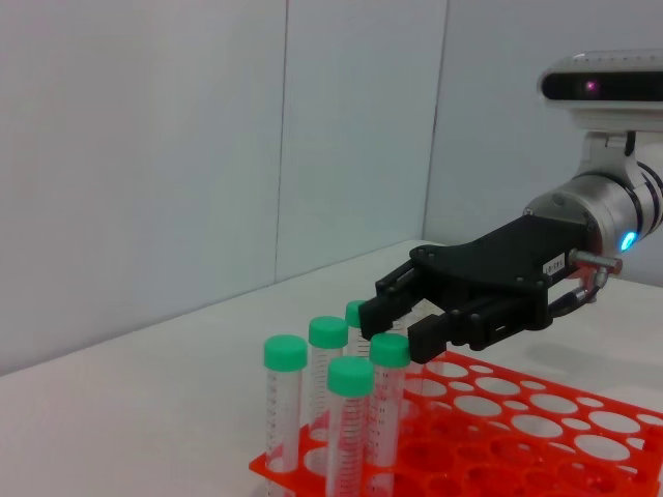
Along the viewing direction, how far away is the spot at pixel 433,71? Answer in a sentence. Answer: The spot at pixel 433,71 appears at a camera distance of 37.3 inches.
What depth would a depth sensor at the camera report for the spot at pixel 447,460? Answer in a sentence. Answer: Looking through the camera, the spot at pixel 447,460 is about 13.0 inches away.
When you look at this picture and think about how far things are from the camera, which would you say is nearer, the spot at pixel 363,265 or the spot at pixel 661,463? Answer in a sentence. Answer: Of the spot at pixel 363,265 and the spot at pixel 661,463, the camera is closer to the spot at pixel 661,463.
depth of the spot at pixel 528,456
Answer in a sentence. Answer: In camera coordinates, the spot at pixel 528,456 has a depth of 13.4 inches.
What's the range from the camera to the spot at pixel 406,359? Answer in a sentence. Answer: Measured from the camera, the spot at pixel 406,359 is 12.1 inches away.
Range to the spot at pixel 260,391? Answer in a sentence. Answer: From where the picture was taken, the spot at pixel 260,391 is about 19.5 inches away.
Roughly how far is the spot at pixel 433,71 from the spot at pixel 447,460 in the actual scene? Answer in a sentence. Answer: The real-world distance between the spot at pixel 433,71 and the spot at pixel 447,460 is approximately 28.7 inches.
